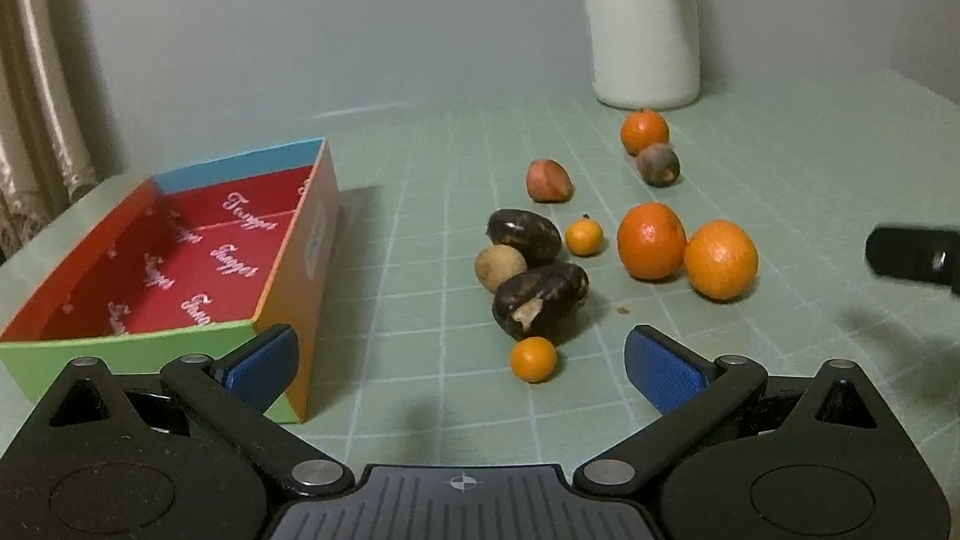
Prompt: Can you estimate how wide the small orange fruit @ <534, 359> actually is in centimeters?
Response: roughly 2.0cm

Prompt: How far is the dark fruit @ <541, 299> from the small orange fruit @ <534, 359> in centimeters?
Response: The distance is about 2.6cm.

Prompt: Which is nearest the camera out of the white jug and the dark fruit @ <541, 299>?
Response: The dark fruit is closer.

